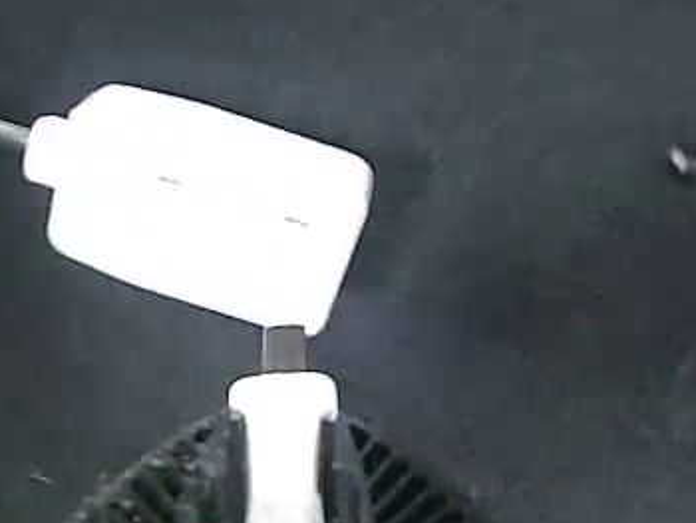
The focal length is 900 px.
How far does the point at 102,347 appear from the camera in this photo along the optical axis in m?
0.184

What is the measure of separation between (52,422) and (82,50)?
0.080m

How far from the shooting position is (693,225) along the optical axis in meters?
0.168

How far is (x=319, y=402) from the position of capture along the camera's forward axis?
12.9cm

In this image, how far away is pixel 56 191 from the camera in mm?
158

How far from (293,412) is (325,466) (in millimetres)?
10

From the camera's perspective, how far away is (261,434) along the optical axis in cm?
12.6

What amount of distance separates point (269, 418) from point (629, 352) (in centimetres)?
8.5

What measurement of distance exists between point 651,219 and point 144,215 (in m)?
0.091

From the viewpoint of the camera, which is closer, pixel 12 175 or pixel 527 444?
pixel 12 175

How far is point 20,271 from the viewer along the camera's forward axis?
177 mm

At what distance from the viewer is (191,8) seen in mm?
156

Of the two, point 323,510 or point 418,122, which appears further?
point 418,122

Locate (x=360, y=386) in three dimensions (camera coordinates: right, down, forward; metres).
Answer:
(0.003, 0.026, 0.185)

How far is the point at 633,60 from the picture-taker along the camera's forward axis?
15.6 centimetres

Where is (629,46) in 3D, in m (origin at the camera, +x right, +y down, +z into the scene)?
(0.047, -0.036, 0.156)

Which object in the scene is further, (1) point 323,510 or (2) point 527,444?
(2) point 527,444
